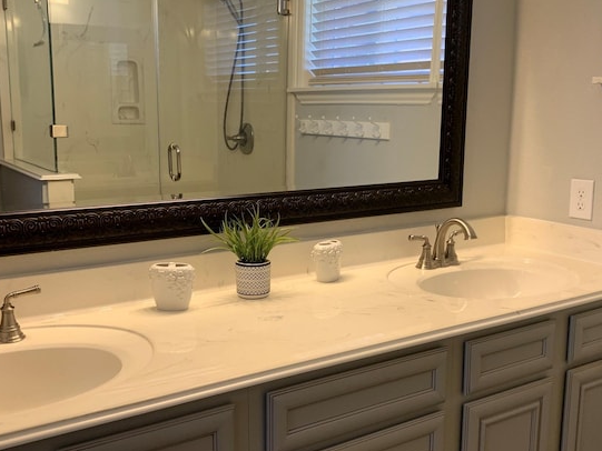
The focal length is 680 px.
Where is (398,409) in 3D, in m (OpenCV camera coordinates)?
(0.20, 0.37, 1.38)

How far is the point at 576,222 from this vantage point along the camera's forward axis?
2054 mm

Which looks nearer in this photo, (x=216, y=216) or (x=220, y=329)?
(x=220, y=329)

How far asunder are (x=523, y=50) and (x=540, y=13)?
12 cm

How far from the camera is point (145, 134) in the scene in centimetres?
152

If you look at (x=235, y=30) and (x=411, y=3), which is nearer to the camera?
(x=235, y=30)

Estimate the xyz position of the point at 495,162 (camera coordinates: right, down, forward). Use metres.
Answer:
(0.63, -0.20, 2.21)

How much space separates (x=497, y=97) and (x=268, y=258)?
0.96m

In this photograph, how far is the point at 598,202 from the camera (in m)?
1.99

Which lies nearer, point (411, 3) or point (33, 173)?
point (33, 173)

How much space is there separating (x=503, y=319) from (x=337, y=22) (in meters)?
0.89

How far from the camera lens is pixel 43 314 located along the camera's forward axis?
56.5 inches

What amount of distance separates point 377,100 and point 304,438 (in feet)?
3.36

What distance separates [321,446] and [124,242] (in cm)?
62

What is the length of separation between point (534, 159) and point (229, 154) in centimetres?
104

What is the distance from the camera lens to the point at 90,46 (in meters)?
1.43

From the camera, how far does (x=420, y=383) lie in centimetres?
142

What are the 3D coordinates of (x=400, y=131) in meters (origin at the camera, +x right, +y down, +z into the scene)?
(0.29, -0.27, 1.97)

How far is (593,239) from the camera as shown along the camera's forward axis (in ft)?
6.55

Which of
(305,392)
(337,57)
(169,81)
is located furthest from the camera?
(337,57)

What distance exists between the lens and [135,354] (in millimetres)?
1253

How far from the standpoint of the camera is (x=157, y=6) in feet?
4.93

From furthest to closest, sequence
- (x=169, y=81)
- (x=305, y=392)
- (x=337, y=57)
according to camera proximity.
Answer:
(x=337, y=57) → (x=169, y=81) → (x=305, y=392)
